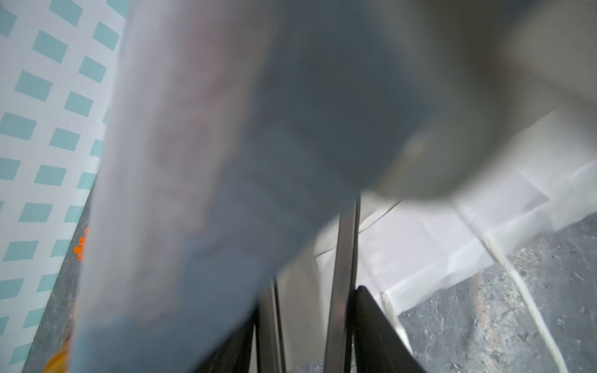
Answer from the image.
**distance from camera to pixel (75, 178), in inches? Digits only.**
14.7

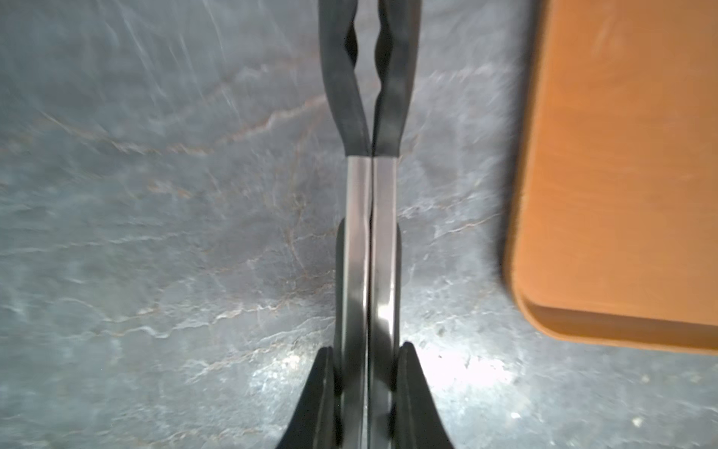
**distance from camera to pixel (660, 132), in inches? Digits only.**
4.9

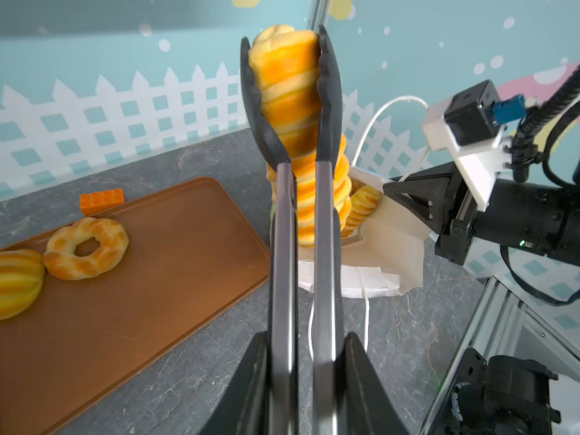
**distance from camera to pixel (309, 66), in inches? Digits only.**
4.7

